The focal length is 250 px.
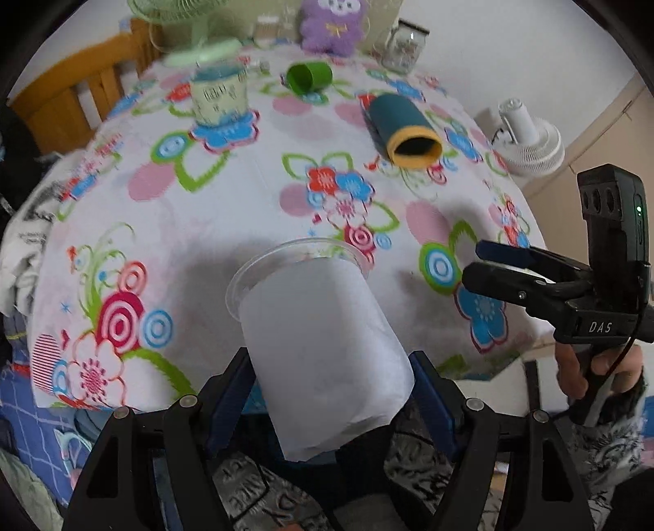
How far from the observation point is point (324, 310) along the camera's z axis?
87 millimetres

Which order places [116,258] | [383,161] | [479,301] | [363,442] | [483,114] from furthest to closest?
[483,114], [363,442], [383,161], [479,301], [116,258]

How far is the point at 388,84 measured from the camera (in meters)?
0.357

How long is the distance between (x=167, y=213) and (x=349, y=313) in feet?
0.630

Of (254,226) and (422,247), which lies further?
(422,247)

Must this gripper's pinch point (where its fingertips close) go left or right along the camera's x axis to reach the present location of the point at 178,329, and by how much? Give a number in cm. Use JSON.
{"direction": "left", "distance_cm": 10.8}

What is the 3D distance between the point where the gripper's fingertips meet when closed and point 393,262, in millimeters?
115

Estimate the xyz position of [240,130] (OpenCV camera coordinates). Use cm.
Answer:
(-10.1, -17.5, 23.2)

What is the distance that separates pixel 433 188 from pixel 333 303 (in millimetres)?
245

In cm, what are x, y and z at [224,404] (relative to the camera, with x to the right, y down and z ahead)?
(-3.6, 4.1, 7.3)

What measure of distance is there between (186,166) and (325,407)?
0.812ft

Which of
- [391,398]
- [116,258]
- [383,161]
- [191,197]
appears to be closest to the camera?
[391,398]

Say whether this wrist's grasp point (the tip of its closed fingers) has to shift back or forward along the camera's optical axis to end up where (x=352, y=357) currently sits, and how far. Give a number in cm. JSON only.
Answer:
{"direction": "back", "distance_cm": 5.2}

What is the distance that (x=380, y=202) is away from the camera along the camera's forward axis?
0.771ft

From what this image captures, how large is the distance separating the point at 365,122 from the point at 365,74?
0.208 meters

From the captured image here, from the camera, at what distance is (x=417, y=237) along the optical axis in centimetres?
23.1

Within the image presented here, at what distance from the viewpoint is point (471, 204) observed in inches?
10.85

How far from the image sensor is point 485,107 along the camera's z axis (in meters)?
0.600

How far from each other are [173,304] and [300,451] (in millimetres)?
143

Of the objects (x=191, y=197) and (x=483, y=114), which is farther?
(x=483, y=114)

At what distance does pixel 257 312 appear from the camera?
95 mm

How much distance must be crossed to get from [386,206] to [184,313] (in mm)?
204

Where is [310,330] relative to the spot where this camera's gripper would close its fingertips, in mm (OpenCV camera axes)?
(-6, -19, -45)

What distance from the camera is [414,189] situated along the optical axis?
0.836 ft

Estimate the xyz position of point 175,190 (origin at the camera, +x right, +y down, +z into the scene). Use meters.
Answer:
(-0.143, -0.088, 0.190)

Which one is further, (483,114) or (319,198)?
(483,114)

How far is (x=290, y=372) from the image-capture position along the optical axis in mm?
82
